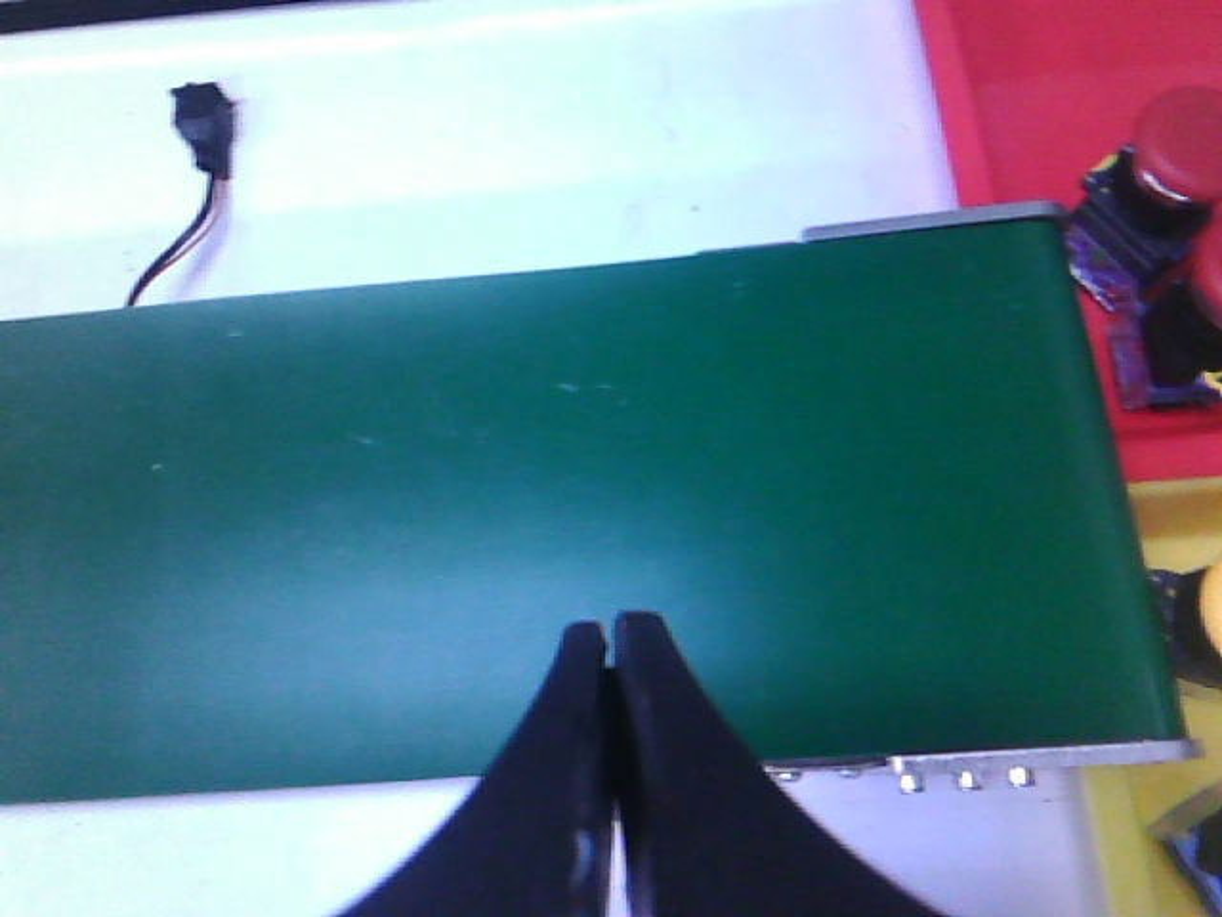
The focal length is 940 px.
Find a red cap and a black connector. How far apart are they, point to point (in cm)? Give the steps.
Red cap: at (1177, 138), depth: about 27.9 cm
Black connector: at (201, 106), depth: about 38.7 cm
Gap in the image plane: about 33.7 cm
Depth gap = 38.7 - 27.9 = 10.8 cm
Straight-line distance = sqrt(gap in the image plane^2 + depth gap^2) = sqrt(33.7^2 + 10.8^2) = 35.4 cm
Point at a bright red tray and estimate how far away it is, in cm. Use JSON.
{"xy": [1045, 81], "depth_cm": 37.5}
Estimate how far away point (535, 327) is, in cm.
28.4
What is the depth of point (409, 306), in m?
0.289
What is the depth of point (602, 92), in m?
0.392
